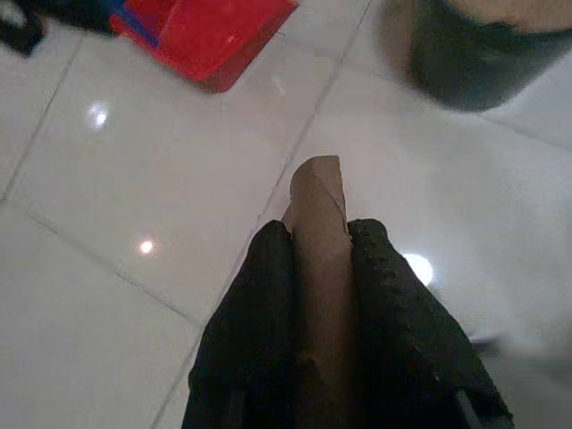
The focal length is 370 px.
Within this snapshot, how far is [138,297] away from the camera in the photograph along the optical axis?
705 mm

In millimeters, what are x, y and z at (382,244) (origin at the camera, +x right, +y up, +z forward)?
(20, -7, 78)

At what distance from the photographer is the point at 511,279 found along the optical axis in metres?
0.571

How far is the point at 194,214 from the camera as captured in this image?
2.295 feet

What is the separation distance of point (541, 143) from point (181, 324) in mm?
690

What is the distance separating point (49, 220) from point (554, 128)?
0.982 m

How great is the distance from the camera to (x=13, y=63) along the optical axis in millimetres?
844

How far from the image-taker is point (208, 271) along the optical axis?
675 mm

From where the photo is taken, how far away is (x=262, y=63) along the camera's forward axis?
0.688m

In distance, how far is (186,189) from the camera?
2.328 ft

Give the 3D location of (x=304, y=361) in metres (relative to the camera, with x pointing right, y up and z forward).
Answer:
(0.003, -0.026, 0.065)

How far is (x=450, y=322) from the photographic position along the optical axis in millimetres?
61

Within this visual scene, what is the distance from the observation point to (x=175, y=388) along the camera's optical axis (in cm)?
67.3

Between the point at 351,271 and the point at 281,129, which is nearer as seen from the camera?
the point at 351,271

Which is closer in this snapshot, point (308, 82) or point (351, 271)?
point (351, 271)

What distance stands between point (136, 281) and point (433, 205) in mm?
571

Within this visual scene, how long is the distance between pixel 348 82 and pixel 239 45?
20.7 centimetres

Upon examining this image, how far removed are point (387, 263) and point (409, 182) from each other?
0.579 meters

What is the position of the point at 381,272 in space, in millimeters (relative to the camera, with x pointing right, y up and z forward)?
(17, -11, 68)

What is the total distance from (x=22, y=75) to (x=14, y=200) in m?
0.292

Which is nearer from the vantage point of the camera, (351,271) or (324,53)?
(351,271)
